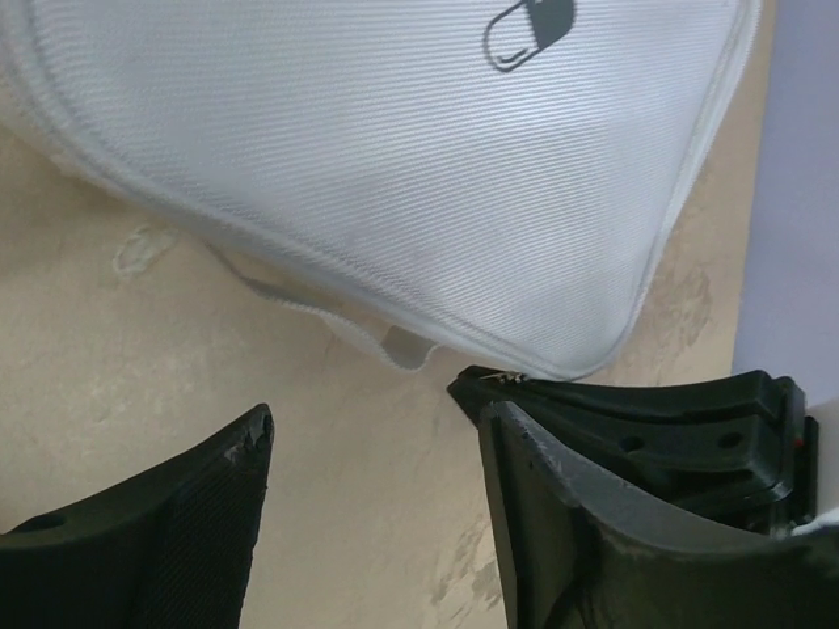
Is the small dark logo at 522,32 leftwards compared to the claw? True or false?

false

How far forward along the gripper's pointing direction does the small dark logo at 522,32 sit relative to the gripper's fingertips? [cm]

about 11 centimeters

